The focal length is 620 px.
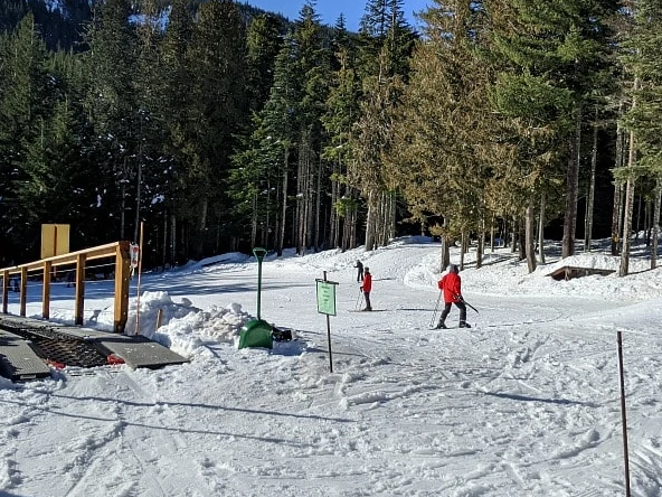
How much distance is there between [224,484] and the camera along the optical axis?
4783mm

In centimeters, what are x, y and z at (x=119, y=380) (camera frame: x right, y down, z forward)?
(-248, 153, 733)

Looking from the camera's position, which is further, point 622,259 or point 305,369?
point 622,259

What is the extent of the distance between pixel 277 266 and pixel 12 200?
22108 millimetres

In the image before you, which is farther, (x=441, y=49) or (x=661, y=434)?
(x=441, y=49)

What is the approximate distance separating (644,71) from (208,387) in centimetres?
1871

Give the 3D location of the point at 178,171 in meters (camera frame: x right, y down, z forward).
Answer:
(-11.67, -5.90, 47.14)

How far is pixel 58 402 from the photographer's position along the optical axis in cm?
643

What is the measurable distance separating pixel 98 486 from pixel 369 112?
34.4 metres

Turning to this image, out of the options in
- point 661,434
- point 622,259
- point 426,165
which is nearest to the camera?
point 661,434

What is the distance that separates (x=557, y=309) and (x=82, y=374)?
13.3 metres

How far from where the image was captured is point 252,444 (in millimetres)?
5617

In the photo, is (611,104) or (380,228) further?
(380,228)

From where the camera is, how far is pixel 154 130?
47088mm

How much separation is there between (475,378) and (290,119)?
1492 inches

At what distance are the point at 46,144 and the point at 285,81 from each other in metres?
17.7

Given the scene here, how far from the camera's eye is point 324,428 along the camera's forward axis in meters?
6.07

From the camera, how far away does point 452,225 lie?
27.9 m

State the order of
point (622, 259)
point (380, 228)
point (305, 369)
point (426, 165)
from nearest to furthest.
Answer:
point (305, 369)
point (622, 259)
point (426, 165)
point (380, 228)

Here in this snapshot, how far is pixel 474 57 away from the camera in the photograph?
27.7 metres

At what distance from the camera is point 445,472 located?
5.18m

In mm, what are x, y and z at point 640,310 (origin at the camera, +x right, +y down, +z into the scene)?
(7395, 1473, 14679)

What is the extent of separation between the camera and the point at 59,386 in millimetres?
6915
